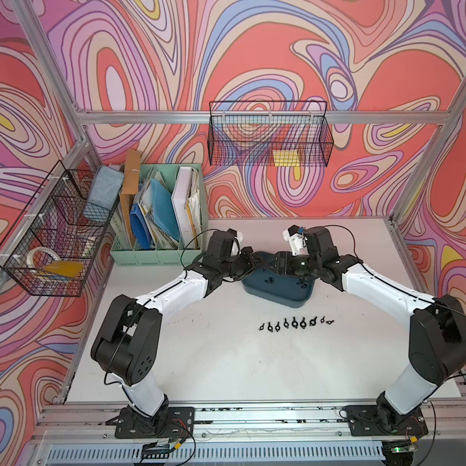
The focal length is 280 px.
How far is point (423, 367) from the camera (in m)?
0.49
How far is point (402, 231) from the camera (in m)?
1.24
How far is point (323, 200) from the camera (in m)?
1.20
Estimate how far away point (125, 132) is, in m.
0.97
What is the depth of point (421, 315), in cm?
47.3
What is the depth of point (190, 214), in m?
0.96
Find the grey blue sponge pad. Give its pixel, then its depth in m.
(106, 185), 0.824 m
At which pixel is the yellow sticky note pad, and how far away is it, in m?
(291, 160), 0.844 m
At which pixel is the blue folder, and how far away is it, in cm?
(163, 212), 96.0 cm
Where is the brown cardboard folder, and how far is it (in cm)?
(132, 184), 87.4 cm
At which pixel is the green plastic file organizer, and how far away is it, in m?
(164, 225), 0.969 m
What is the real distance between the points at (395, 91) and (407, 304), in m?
0.72
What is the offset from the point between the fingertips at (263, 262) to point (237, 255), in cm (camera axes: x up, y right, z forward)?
2.5, -8.1, -6.0
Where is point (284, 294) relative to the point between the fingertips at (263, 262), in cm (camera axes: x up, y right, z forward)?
-11.0, 7.2, 7.3
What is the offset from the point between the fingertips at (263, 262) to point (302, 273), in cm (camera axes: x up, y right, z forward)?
-2.4, 9.8, -11.4
